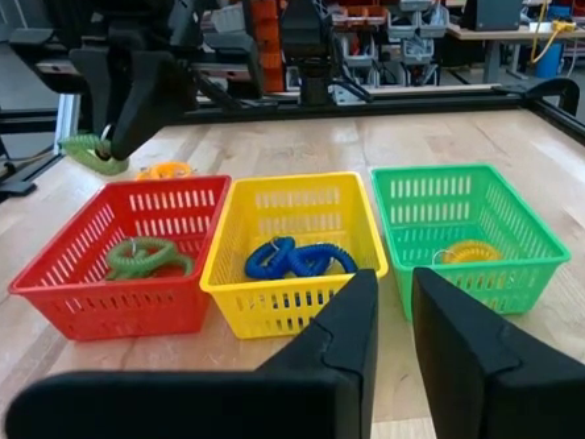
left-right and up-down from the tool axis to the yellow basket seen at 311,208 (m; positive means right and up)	[-0.047, -0.074]
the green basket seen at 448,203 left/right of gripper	right
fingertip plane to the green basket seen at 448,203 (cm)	27.3
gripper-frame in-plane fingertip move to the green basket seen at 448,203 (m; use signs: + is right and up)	[0.077, -0.073]
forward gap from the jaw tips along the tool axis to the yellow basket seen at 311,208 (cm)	26.1
